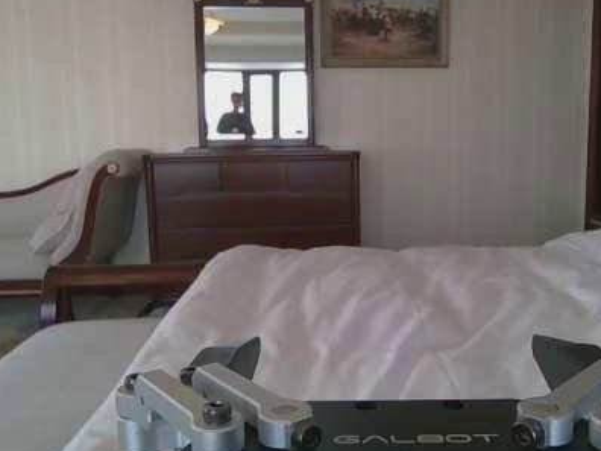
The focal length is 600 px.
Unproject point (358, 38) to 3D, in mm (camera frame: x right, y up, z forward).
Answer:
(365, 1156, 3661)

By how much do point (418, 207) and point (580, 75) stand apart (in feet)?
4.498

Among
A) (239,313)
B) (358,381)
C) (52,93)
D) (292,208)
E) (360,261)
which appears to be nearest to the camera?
(358,381)

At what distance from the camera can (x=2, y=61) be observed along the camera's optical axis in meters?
3.677

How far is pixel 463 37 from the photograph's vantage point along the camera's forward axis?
3.670 m

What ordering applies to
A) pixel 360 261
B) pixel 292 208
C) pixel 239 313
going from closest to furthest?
pixel 239 313 → pixel 360 261 → pixel 292 208

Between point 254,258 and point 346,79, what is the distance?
7.647 ft

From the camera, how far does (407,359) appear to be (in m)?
0.902

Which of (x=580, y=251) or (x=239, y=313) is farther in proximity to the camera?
(x=580, y=251)

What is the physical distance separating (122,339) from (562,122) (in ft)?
10.494

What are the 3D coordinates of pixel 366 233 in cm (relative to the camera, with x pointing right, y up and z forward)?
(43.3, -4.8, 386.0)

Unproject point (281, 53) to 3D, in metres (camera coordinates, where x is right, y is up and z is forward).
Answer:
(-0.109, 1.043, 3.645)

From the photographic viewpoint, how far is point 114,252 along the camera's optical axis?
3512 mm

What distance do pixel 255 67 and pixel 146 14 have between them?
2.328ft

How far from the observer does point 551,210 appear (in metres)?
3.839

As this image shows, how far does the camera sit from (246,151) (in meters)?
3.403

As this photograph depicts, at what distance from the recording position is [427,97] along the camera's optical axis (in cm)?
372.9

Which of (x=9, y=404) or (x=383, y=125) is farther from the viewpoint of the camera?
(x=383, y=125)

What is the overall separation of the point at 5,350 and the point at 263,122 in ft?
6.036

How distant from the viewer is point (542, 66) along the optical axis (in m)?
3.698

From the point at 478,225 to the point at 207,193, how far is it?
177.0cm

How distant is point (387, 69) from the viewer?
3698mm

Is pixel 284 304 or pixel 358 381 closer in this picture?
pixel 358 381
